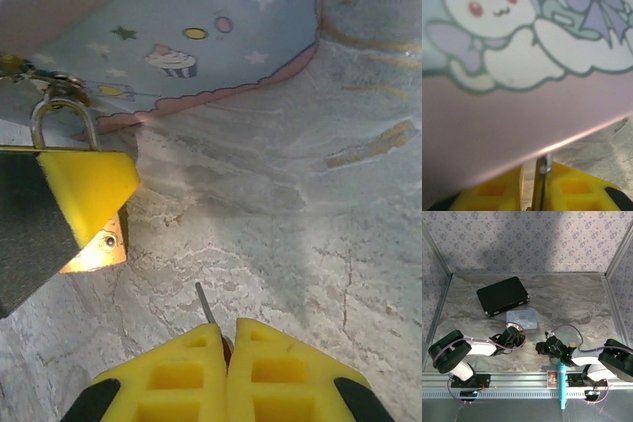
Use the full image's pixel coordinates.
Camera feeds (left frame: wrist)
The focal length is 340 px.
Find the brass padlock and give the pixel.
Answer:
(98, 250)

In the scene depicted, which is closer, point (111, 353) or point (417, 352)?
point (417, 352)

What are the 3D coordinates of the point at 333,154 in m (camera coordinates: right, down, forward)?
(0.036, -0.017, 0.099)

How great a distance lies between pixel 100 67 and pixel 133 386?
0.326ft

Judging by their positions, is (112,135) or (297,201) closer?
(297,201)

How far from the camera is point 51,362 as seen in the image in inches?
8.14

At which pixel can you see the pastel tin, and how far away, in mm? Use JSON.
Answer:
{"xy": [160, 53], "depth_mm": 106}

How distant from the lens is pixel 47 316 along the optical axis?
0.716ft

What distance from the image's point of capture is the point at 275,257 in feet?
0.354

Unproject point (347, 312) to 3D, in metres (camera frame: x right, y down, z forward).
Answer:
(0.037, 0.027, 0.090)

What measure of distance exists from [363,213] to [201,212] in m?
0.062

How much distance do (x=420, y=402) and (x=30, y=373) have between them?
231 millimetres

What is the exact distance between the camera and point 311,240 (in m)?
0.100

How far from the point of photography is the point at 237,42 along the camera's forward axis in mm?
98

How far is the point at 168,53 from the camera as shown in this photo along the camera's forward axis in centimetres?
10.6

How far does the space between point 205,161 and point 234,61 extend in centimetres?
4.0

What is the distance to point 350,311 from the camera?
0.295 feet

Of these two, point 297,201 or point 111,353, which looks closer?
point 297,201

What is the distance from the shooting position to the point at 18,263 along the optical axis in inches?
3.69
